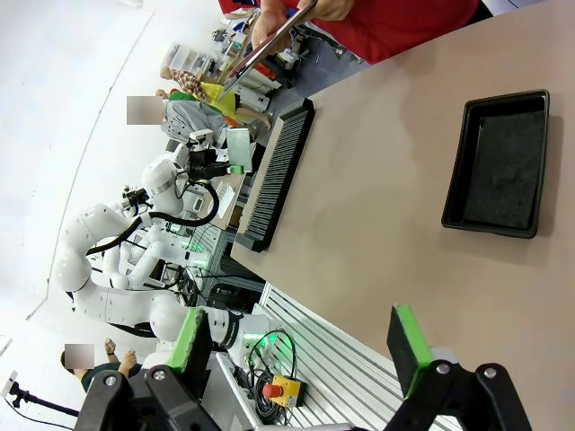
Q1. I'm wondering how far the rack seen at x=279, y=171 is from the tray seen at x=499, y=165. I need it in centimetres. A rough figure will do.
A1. 70 cm

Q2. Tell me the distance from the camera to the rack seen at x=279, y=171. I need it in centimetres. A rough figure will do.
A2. 97 cm

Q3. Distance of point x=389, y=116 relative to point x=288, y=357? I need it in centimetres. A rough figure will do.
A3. 72 cm

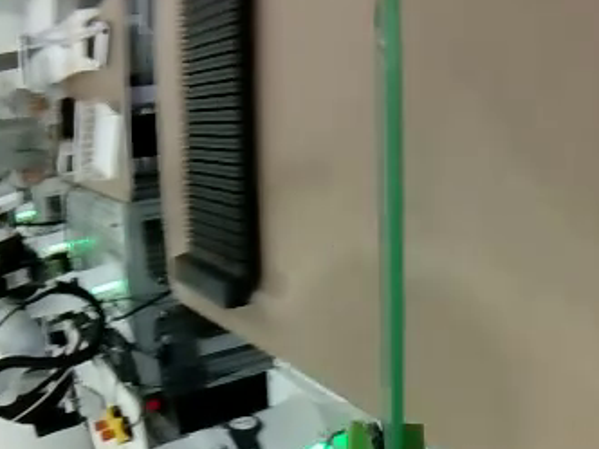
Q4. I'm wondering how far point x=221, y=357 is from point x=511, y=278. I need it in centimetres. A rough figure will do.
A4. 187 cm

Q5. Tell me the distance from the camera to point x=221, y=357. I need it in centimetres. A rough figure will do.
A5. 220 cm

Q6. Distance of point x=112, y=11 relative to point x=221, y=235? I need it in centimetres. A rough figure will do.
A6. 132 cm

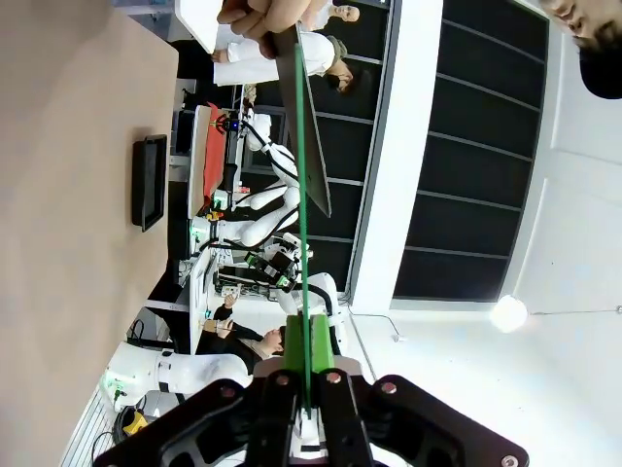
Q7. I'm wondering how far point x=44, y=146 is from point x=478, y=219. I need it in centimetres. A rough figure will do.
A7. 561 cm

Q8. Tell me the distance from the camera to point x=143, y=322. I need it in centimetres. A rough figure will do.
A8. 264 cm

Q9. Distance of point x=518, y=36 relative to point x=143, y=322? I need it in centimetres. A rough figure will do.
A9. 602 cm

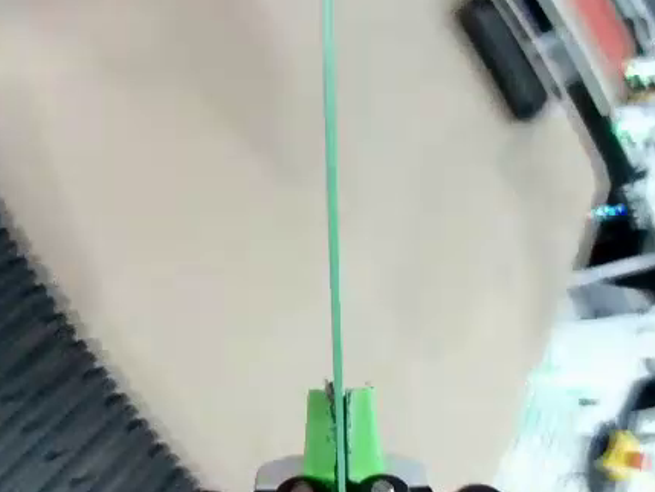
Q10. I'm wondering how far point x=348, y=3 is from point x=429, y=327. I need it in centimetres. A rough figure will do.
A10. 31 cm

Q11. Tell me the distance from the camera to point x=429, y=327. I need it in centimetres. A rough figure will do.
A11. 44 cm

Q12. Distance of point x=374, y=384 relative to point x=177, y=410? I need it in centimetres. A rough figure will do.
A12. 15 cm

